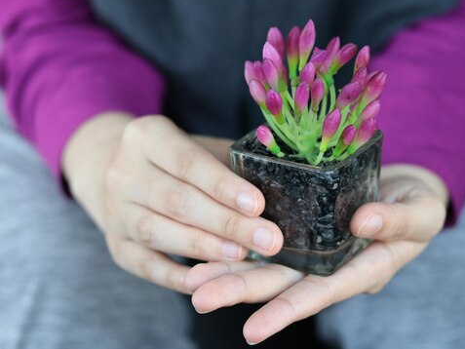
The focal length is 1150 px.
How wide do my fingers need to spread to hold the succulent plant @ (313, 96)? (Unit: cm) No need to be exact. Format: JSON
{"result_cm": 7}

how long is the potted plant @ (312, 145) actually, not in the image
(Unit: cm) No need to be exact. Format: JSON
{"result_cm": 12}

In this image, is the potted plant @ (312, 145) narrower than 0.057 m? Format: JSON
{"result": false}

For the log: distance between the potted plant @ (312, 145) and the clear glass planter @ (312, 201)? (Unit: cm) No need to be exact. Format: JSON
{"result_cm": 3}

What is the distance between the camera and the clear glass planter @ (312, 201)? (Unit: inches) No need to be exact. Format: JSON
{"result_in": 21}

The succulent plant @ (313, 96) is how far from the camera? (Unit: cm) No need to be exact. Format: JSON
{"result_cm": 54}

